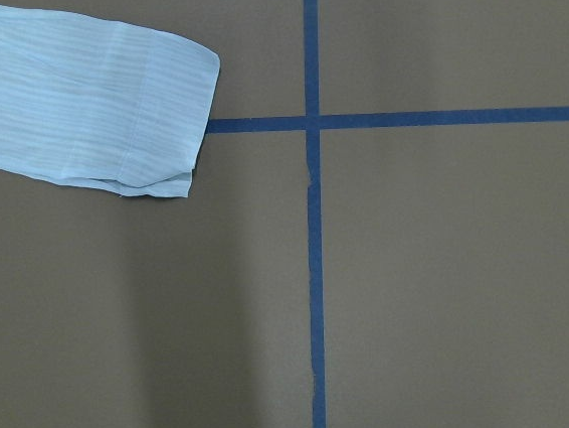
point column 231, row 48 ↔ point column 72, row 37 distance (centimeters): 11.4
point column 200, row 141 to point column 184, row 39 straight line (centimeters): 7.1
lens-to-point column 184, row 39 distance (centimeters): 32.3
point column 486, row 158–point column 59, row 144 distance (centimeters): 30.3
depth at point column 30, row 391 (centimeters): 35.3
